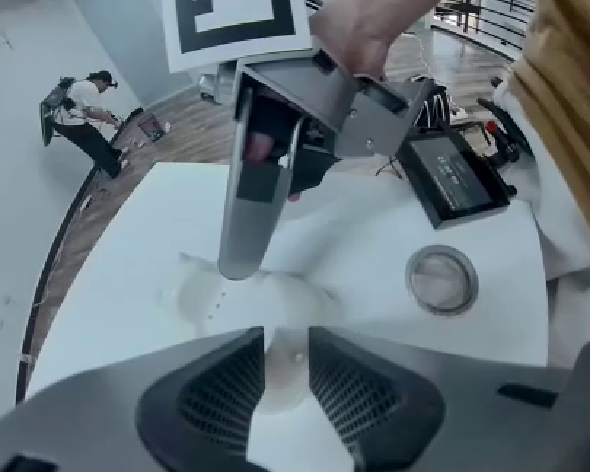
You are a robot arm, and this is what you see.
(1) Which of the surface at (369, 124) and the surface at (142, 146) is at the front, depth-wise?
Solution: The nearer one is the surface at (369, 124).
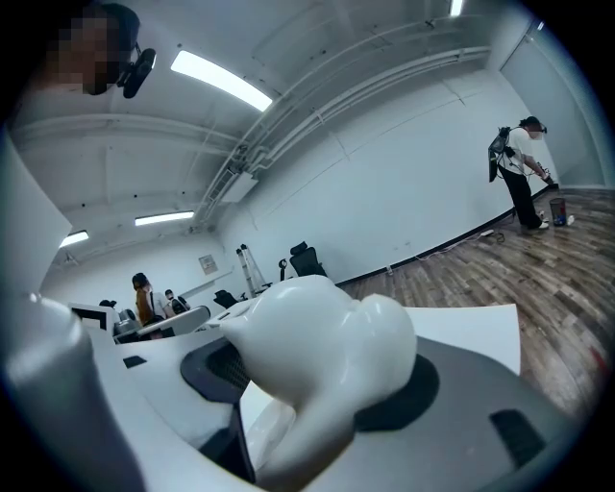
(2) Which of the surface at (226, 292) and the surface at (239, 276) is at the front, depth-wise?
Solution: The nearer one is the surface at (226, 292).
